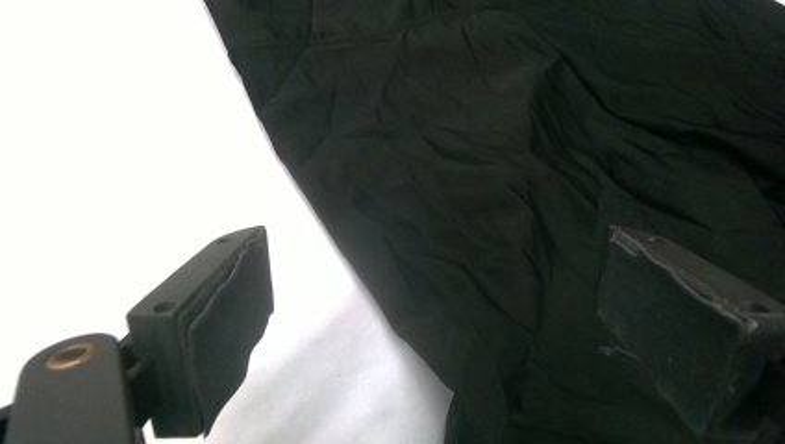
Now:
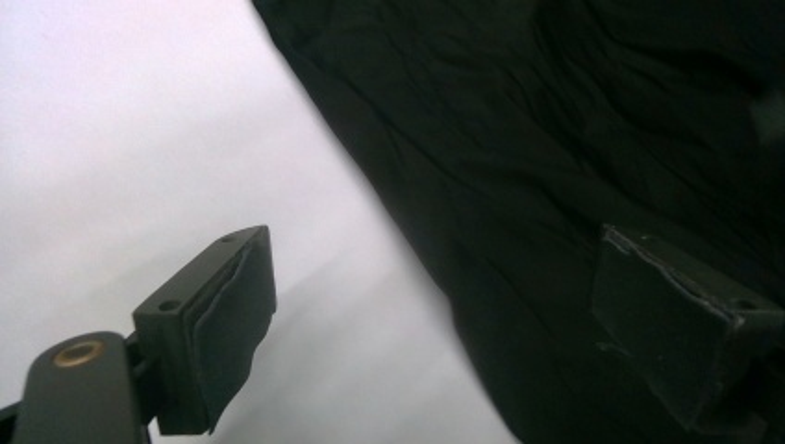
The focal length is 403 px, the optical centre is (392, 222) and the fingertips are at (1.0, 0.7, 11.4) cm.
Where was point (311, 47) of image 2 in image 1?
[316, 157]
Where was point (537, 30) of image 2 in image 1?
[533, 113]
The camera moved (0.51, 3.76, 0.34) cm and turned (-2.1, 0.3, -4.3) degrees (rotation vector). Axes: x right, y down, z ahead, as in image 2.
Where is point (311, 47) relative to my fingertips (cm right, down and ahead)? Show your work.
Match in image 1: (316, 157)
Lens distortion: small
Without the rotation = (316, 157) rotated by (2.1, -0.3, 4.3) degrees = (319, 136)
Shift in y = 136 - 47 = 89 px
Pixels from centre = 136 - 222 = -86 px
Depth = (focal length × move down - pixels from centre × move ahead) / shift = (403 × 3.76 - (-86) × 0.34) / 89 = (1515.28 - (-29.24)) / 89 = 1544.52 / 89 = 17.4 cm
Right of the camera = (x - centre x) × depth / focal length = (311 - 392) × 17.4 / 403 = -3.5 cm
Down from the camera = (y - centre y) × depth / focal length = (47 - 222) × 17.4 / 403 = -7.6 cm
Offset = (right, down, depth) - fingertips = (-3.5, -7.6, 17.4) - (1.0, 0.7, 11.4) = (-4.5, -8.3, 6.0) cm
Would the fingertips close on that exact spot? no
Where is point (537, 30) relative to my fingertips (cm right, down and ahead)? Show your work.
Match in image 1: (533, 113)
Lens distortion: small
Without the rotation = (533, 113) rotated by (2.1, -0.3, 4.3) degrees = (540, 108)
Shift in y = 108 - 30 = 78 px
Pixels from centre = 108 - 222 = -114 px
Depth = (focal length × move down - pixels from centre × move ahead) / shift = (403 × 3.76 - (-114) × 0.34) / 78 = (1515.28 - (-38.76)) / 78 = 1554.04 / 78 = 19.9 cm
Right of the camera = (x - centre x) × depth / focal length = (537 - 392) × 19.9 / 403 = 7.2 cm
Down from the camera = (y - centre y) × depth / focal length = (30 - 222) × 19.9 / 403 = -9.5 cm
Offset = (right, down, depth) - fingertips = (7.2, -9.5, 19.9) - (1.0, 0.7, 11.4) = (6.2, -10.2, 8.5) cm
Would the fingertips close on that exact spot? no
